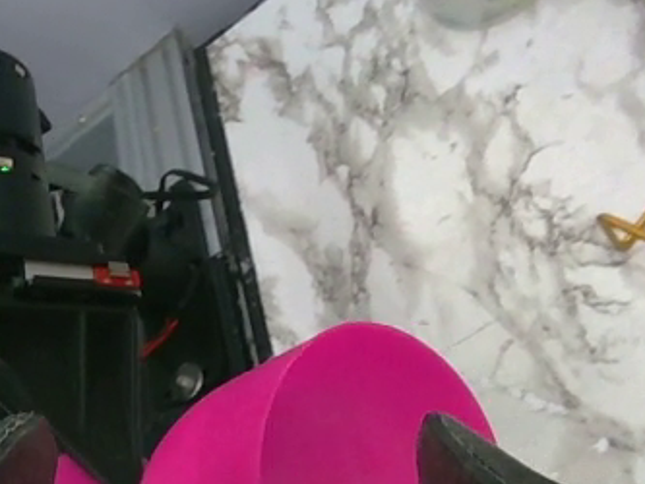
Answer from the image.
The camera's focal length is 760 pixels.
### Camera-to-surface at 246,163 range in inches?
24.8 inches.

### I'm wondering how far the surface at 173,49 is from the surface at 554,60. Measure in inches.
15.5 inches.

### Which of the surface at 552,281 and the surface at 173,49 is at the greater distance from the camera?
The surface at 173,49.

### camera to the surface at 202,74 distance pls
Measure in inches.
28.4 inches.

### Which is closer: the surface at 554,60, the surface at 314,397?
The surface at 314,397.

